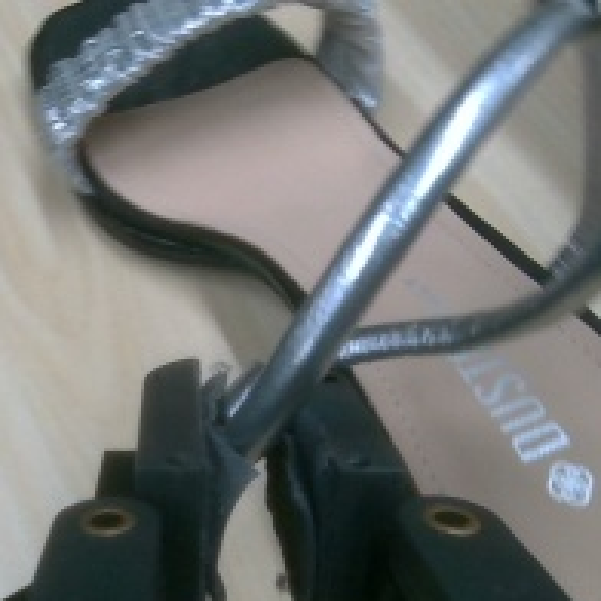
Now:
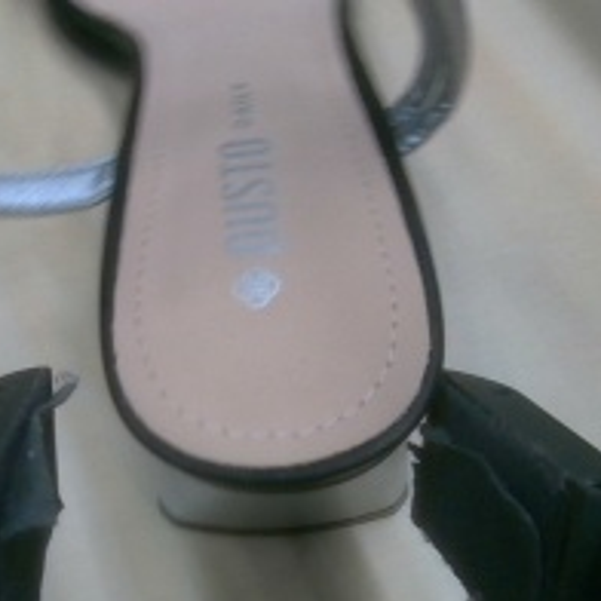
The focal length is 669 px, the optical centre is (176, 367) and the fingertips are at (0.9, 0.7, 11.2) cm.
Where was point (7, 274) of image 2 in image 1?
[64, 448]
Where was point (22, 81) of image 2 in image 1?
[78, 265]
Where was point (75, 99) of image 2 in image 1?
[132, 287]
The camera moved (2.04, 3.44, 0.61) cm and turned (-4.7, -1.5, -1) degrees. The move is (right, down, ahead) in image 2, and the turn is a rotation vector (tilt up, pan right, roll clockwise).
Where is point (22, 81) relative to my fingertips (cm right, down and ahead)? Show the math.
Match in image 1: (78, 265)
Lens distortion: small
With the camera's turn undone = (78, 265) rotated by (4.7, 1.5, 1) degrees = (97, 207)
Disparity in y = 207 - 81 = 126 px
Pixels from centre = 207 - 367 = -160 px
Depth = (focal length * move down - pixels from centre * move ahead) / disparity = (669 * 3.44 - (-160) * 0.61) / 126 = (2301.36 - (-97.6)) / 126 = 2398.96 / 126 = 19.0 cm
Right of the camera = (x - centre x) * depth / focal length = (22 - 176) * 19.0 / 669 = -4.4 cm
Down from the camera = (y - centre y) * depth / focal length = (81 - 367) * 19.0 / 669 = -8.1 cm
Offset = (right, down, depth) - fingertips = (-4.4, -8.1, 19.0) - (0.9, 0.7, 11.2) = (-5.3, -8.8, 7.8) cm
Between the fingers? no
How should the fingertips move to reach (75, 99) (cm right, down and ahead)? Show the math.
Match in image 1: (132, 287)
Lens distortion: small
With the camera's turn undone = (132, 287) rotated by (4.7, 1.5, 1) degrees = (151, 230)
Disparity in y = 230 - 99 = 131 px
Pixels from centre = 230 - 367 = -137 px
Depth = (focal length * move down - pixels from centre * move ahead) / disparity = (669 * 3.44 - (-137) * 0.61) / 131 = (2301.36 - (-83.57)) / 131 = 2384.93 / 131 = 18.2 cm
Right of the camera = (x - centre x) * depth / focal length = (75 - 176) * 18.2 / 669 = -2.7 cm
Down from the camera = (y - centre y) * depth / focal length = (99 - 367) * 18.2 / 669 = -7.3 cm
Offset = (right, down, depth) - fingertips = (-2.7, -7.3, 18.2) - (0.9, 0.7, 11.2) = (-3.6, -8.0, 7.0) cm
Between the fingers? no
